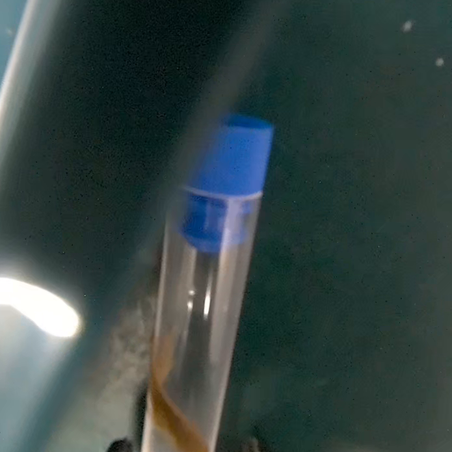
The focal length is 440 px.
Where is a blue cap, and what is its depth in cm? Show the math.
Pixel: (229, 173)
Endpoints: (207, 150), (267, 163)
Apparent size = √((267 - 207)² + (163 - 150)²) = 61 px
Physical size ≈ 1.1 cm
Distance from the camera = focal length × physical size / apparent size = 440 × 1.1 / 61 = 7.9 cm
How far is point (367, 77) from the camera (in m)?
0.07
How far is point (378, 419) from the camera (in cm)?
8.9
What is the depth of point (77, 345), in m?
0.10
